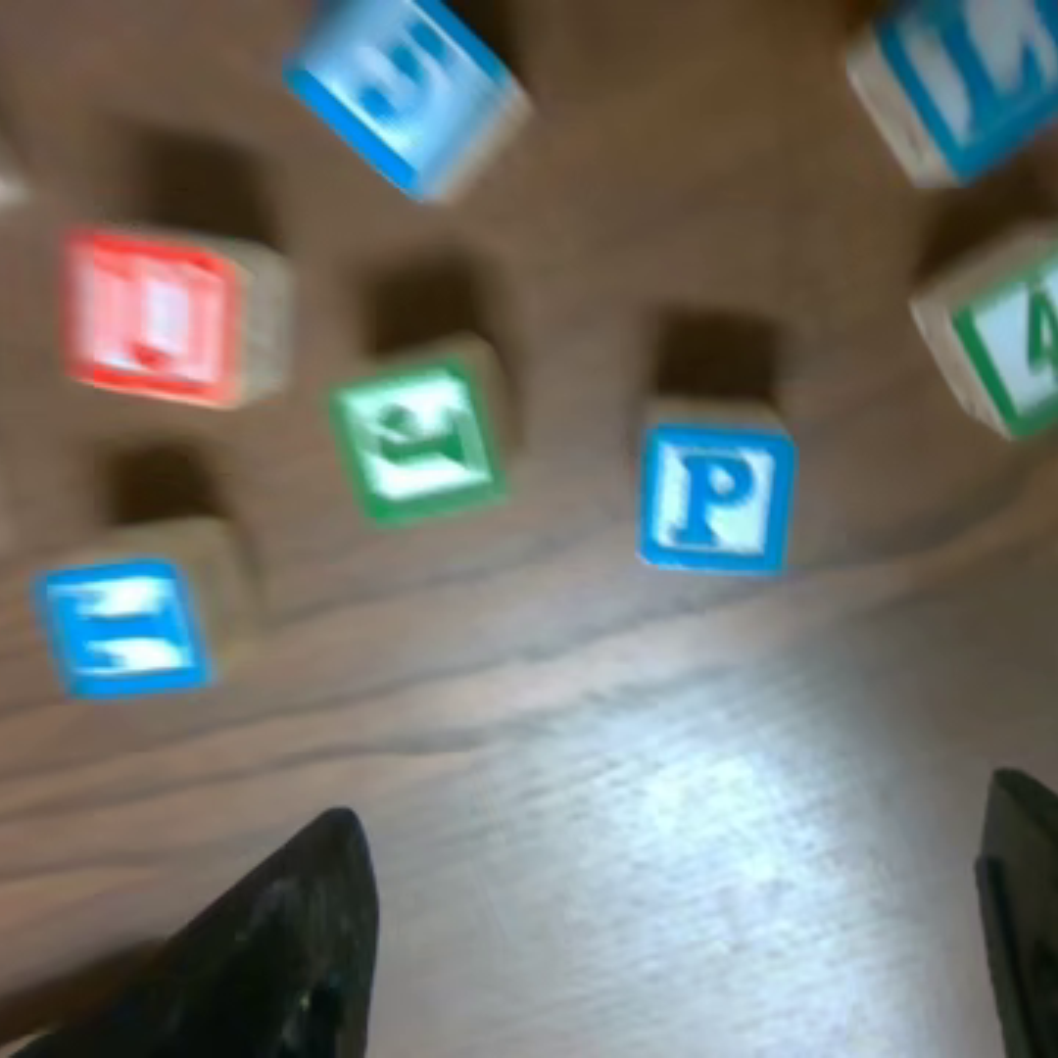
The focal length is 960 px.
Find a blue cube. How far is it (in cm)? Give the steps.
Position in the image: (721, 468)
Opposite edges: (641, 493), (791, 503)
Size in pixels = sqrt((791 - 641)**2 + (503 - 493)**2) = 150 px
True size ~ 3.1 cm
Depth = focal length * true size / size in pixels = 960 * 3.1 / 150 = 19.8 cm
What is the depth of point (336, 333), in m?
0.217
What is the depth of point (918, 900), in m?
0.262
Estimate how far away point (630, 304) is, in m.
0.215
